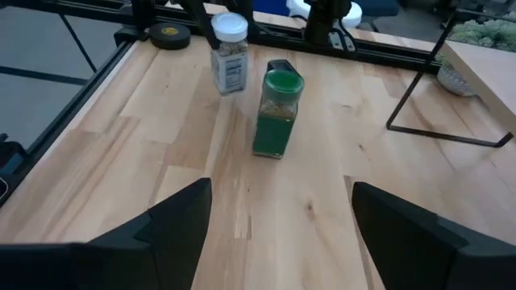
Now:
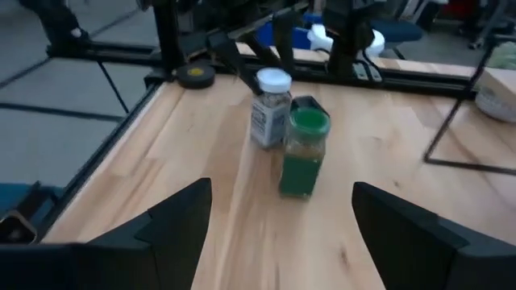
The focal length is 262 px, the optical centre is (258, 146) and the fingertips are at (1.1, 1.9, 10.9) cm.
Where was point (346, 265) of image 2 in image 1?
[311, 215]
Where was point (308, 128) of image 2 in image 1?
[282, 88]
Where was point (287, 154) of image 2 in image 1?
[261, 113]
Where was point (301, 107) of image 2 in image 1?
[276, 69]
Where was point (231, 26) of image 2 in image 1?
out of view
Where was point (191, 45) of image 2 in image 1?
[162, 1]
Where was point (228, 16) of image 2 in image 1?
out of view
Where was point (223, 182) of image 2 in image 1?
[200, 141]
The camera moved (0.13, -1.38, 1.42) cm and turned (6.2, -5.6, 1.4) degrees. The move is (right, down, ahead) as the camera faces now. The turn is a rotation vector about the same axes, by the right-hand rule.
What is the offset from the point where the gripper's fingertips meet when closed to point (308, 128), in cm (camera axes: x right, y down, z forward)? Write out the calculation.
Match in image 1: (282, 88)
Lens distortion: small
With the camera's turn undone = (282, 88) rotated by (-6.2, 5.6, -1.4) degrees = (306, 116)
Disparity in y = 116 − 128 = -12 px
Pixels from centre = 116 − 146 = -30 px
Depth = (focal length × move down − pixels from centre × move ahead) ÷ disparity = (262 × (-1.38) − (-30) × 1.42) ÷ (-12) = (-361.56 − (-42.6)) ÷ (-12) = -318.96 ÷ (-12) = 26.6 cm
Right of the camera = (x − centre x) × depth ÷ focal length = (308 − 258) × 26.6 ÷ 262 = 5.1 cm
Down from the camera = (y − centre y) × depth ÷ focal length = (128 − 146) × 26.6 ÷ 262 = -1.8 cm
Offset = (right, down, depth) − fingertips = (5.1, -1.8, 26.6) − (1.1, 1.9, 10.9) = (4.0, -3.7, 15.7) cm
Would the fingertips close on that exact spot? no
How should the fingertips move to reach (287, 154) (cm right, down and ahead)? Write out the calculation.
Match in image 1: (261, 113)
Lens distortion: small
With the camera's turn undone = (261, 113) rotated by (-6.2, 5.6, -1.4) degrees = (286, 141)
Disparity in y = 141 − 154 = -13 px
Pixels from centre = 141 − 146 = -5 px
Depth = (focal length × move down − pixels from centre × move ahead) ÷ disparity = (262 × (-1.38) − (-5) × 1.42) ÷ (-13) = (-361.56 − (-7.1)) ÷ (-13) = -354.46 ÷ (-13) = 27.3 cm
Right of the camera = (x − centre x) × depth ÷ focal length = (287 − 258) × 27.3 ÷ 262 = 3.0 cm
Down from the camera = (y − centre y) × depth ÷ focal length = (154 − 146) × 27.3 ÷ 262 = 0.8 cm
Offset = (right, down, depth) − fingertips = (3.0, 0.8, 27.3) − (1.1, 1.9, 10.9) = (1.9, -1.1, 16.4) cm
Would the fingertips close on that exact spot? no
